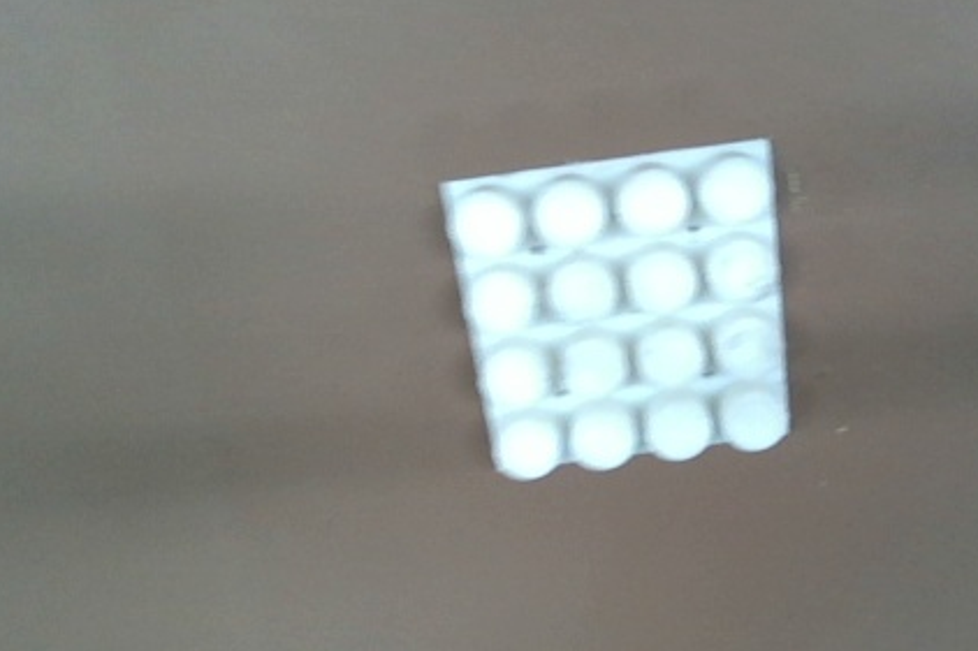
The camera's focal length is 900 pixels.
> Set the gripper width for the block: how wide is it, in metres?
0.129 m.
